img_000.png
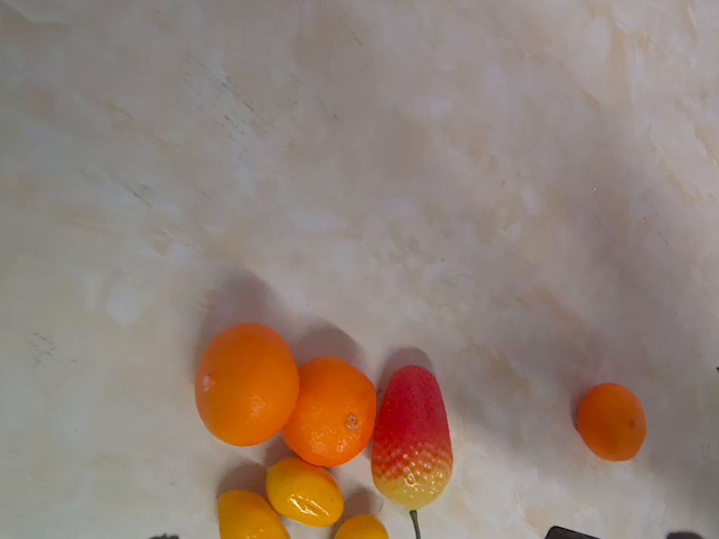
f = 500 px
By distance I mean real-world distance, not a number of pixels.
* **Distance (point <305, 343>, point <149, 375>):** 6.5 cm.
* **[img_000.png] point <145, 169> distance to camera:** 21.5 cm.
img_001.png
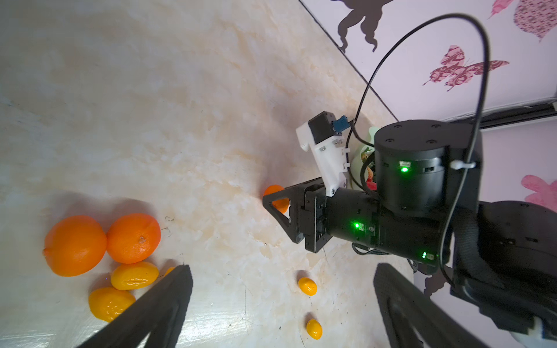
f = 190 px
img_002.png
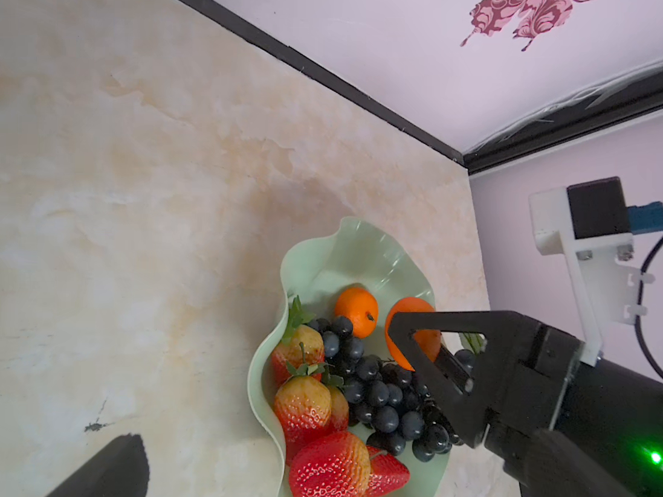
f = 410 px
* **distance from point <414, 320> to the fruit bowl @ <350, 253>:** 11.5 cm.
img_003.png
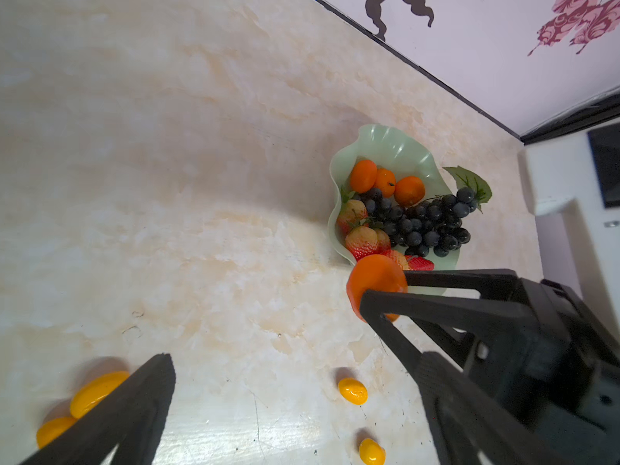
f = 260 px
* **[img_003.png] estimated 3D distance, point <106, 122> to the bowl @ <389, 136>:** 33.1 cm.
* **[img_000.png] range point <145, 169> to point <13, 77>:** 5.0 cm.
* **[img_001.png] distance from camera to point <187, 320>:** 22.5 cm.
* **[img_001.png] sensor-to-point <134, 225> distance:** 18.3 cm.
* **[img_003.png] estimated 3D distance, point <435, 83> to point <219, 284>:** 60.5 cm.
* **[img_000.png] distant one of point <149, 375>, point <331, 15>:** Point <331, 15>.
